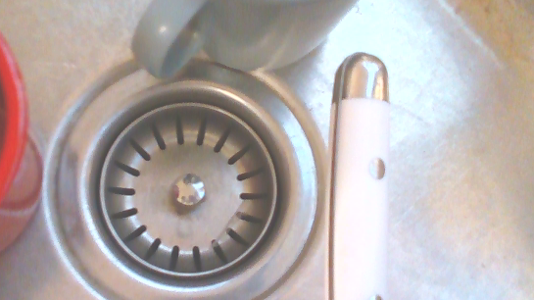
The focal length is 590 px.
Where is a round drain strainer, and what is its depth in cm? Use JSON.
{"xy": [188, 189], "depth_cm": 27.5}
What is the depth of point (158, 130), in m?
0.28
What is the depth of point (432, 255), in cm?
25.7
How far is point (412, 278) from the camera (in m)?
0.26
